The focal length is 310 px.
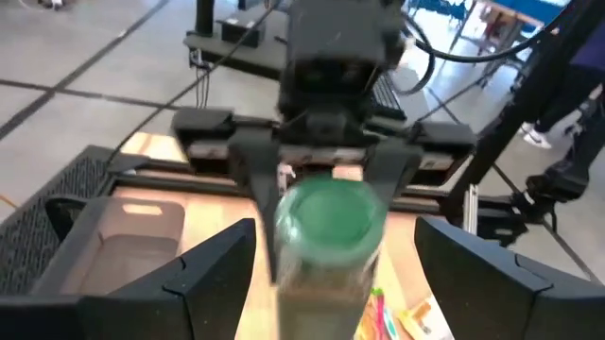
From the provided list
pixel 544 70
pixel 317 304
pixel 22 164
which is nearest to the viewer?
pixel 317 304

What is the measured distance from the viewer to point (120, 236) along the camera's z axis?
500 millimetres

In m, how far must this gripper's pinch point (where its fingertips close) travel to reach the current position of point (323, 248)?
0.010

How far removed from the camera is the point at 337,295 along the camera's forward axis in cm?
12.9

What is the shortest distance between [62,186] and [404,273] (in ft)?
3.162

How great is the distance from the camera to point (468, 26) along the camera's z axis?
14.191 feet

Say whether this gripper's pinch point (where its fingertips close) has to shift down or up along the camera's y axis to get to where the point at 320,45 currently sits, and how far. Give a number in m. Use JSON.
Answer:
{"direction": "up", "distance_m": 0.082}

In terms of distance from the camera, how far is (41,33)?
9.233 feet

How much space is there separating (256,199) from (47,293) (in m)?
0.364

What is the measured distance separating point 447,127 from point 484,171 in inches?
21.85

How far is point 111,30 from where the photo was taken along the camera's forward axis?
3.196 meters

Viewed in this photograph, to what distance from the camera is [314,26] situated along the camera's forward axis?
0.153 m

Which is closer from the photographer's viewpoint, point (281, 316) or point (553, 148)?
point (281, 316)

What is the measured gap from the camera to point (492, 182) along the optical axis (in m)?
2.468

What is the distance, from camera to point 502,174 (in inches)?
102.31

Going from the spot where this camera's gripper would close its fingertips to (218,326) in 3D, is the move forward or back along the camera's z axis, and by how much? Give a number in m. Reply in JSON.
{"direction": "back", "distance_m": 0.035}

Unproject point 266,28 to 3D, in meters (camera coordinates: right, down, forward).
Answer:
(-0.135, -0.502, 1.058)

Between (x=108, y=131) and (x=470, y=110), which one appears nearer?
(x=108, y=131)

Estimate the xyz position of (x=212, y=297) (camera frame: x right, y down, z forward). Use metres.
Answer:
(-0.022, 0.029, 0.071)

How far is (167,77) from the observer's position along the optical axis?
2.691m

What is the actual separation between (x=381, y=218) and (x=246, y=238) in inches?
2.22

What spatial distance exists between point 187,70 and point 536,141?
11.993 feet

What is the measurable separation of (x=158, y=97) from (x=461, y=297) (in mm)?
2709

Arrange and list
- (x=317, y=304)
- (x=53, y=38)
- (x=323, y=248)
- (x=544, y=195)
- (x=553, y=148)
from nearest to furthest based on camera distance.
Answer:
(x=323, y=248), (x=317, y=304), (x=544, y=195), (x=53, y=38), (x=553, y=148)

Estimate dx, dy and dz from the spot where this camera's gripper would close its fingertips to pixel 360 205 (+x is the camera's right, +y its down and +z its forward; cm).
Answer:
(1.3, -0.6, 1.7)

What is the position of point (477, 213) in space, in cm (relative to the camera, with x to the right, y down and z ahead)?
(41.8, 9.8, 73.6)

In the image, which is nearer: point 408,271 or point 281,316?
point 281,316
